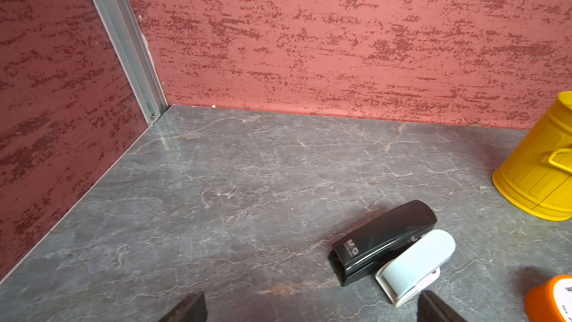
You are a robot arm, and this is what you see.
<question>Tell me whether the sealing tape roll at pixel x=560, y=321 sits left of the fingers. True or false?</question>
<answer>False.</answer>
<question>Tell me whether the yellow pen bucket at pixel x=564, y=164 sits left of the fingers. True or false?</question>
<answer>False.</answer>
<question>Guess how far the yellow pen bucket is from the lens. Answer in centimeters. No need to be exact.</question>
<answer>23</answer>
